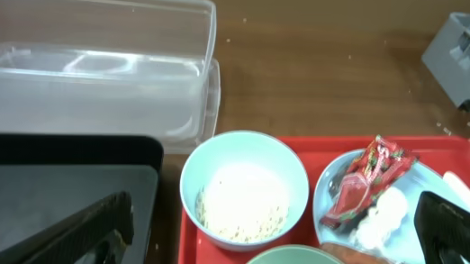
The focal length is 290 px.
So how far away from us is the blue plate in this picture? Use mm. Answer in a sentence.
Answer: Relative to the camera, the blue plate sits at a depth of 326 millimetres.
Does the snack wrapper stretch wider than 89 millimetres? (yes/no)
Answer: No.
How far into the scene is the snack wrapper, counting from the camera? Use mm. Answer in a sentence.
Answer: Seen from the camera, the snack wrapper lies at a depth of 320 millimetres.
